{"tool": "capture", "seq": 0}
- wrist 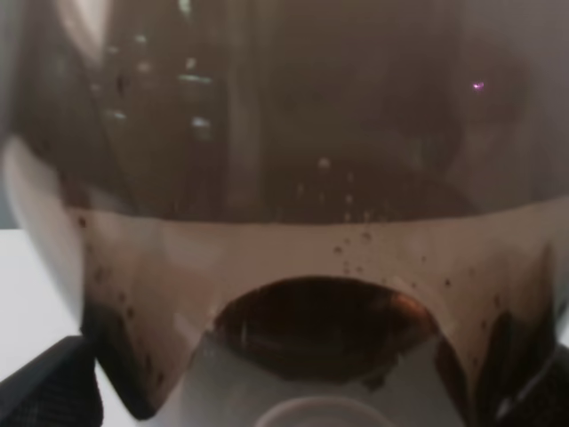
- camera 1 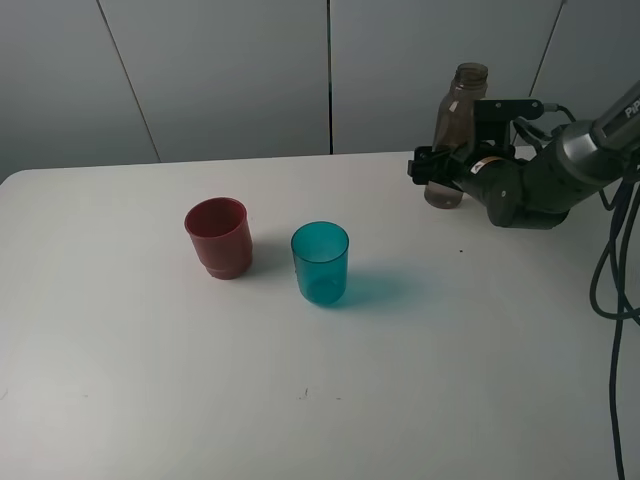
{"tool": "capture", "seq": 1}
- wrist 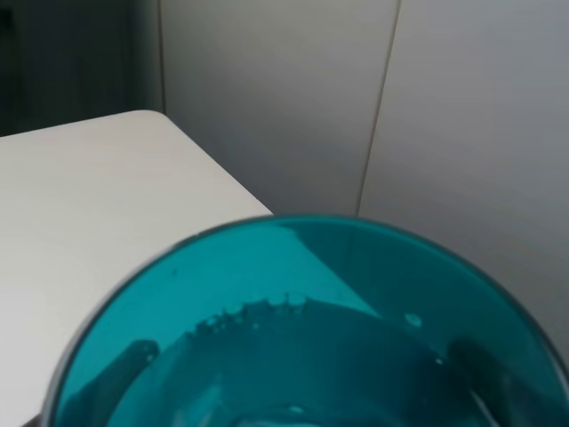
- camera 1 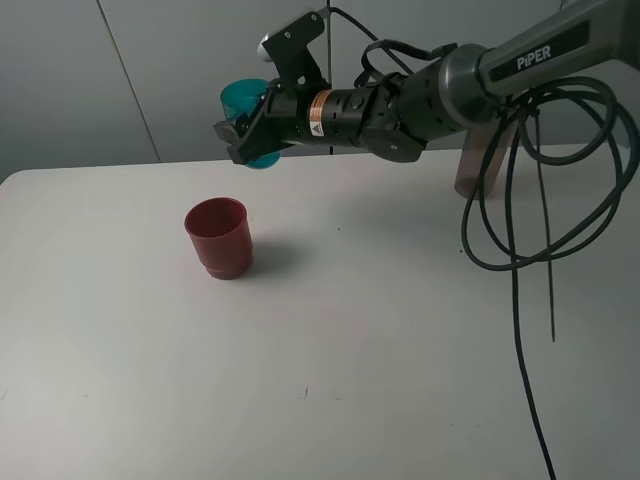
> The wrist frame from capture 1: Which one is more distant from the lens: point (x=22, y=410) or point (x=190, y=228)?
Point (x=190, y=228)
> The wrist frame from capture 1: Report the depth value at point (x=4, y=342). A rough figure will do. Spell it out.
Thirteen inches
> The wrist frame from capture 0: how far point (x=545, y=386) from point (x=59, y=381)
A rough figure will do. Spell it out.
Three inches
